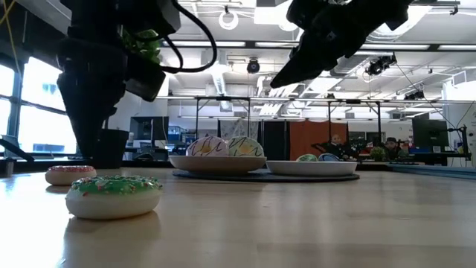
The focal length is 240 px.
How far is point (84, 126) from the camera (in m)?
0.27
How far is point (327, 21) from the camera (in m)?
0.28
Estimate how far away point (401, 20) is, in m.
0.35
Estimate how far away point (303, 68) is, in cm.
33.8
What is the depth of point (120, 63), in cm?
22.9
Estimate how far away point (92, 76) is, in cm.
25.6
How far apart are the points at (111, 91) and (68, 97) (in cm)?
4.2
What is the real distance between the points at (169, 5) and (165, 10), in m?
0.01
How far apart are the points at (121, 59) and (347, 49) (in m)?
0.24
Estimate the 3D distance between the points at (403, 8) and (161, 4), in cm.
33.3
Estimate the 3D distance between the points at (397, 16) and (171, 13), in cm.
32.1
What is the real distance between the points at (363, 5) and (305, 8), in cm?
8.1
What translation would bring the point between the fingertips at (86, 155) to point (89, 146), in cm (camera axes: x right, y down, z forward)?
1.0, -1.1, -1.0
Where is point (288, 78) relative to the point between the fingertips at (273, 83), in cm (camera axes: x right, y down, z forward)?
1.9, -0.2, -2.5
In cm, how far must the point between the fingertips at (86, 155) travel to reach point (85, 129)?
3.2
